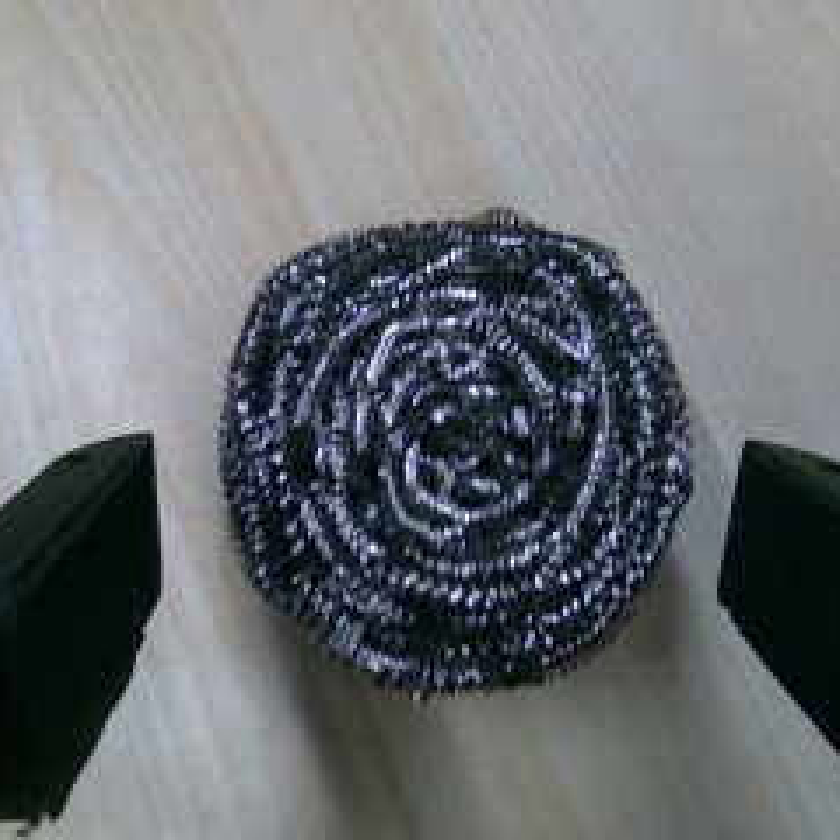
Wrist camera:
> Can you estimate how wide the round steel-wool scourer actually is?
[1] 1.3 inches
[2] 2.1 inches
2
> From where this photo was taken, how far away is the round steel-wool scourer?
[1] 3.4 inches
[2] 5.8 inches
1
